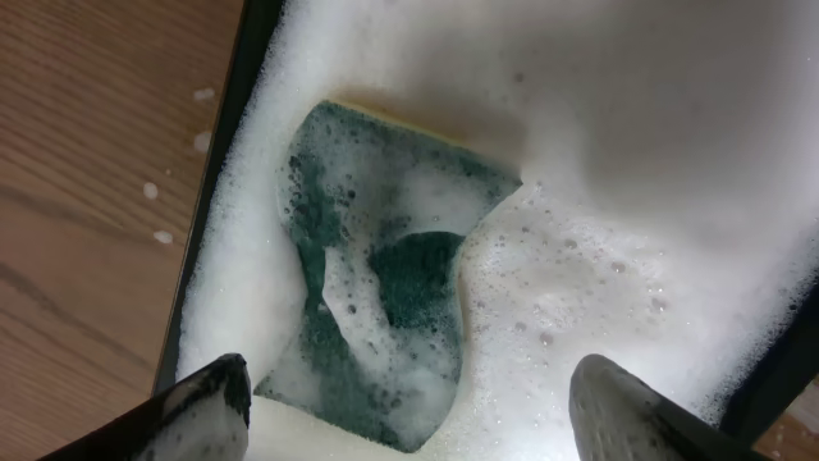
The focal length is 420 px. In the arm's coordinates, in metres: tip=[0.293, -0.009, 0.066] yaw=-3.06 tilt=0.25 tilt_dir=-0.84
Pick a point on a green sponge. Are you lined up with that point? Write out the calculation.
Green sponge: pixel (384, 295)
Spot straight below the gripper: (430, 296)
Error right in the picture ≈ -0.015 m
Error up in the picture ≈ -0.001 m
Picture right, in the arm's axes = (cos(yaw), sin(yaw)) = (cos(-3.06), sin(-3.06)) = (-0.997, -0.082)
Picture up, in the arm's axes = (-sin(yaw), cos(yaw)) = (0.082, -0.997)
Move = error right × picture right + error up × picture up = -0.015 × (-0.997, -0.082) + (-0.001) × (0.082, -0.997) = (0.015, 0.002) m
Target = tip + move = (0.293, -0.009) + (0.015, 0.002) = (0.308, -0.007) m
Length of the move = √(0.015² + 0.002²) = 0.015 m
Lined up (within 0.02 m)? 0.015 < 0.02, so yes
